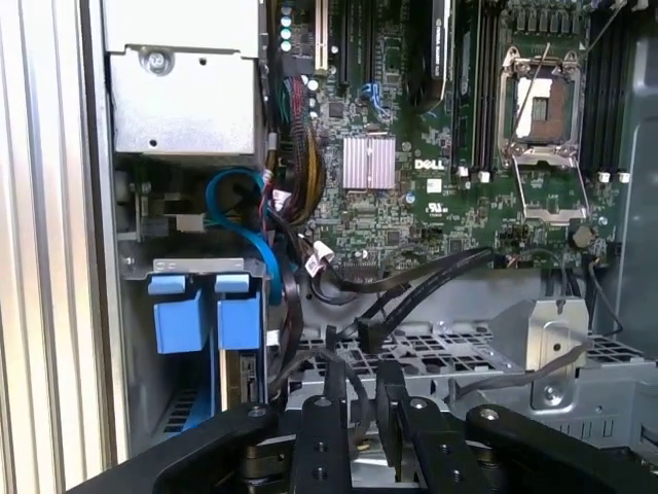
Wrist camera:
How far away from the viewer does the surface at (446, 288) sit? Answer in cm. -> About 37.7cm.
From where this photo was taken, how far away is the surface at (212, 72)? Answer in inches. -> About 7.1in.
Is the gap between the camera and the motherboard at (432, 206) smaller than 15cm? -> No.
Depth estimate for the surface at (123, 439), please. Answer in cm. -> About 19.5cm.
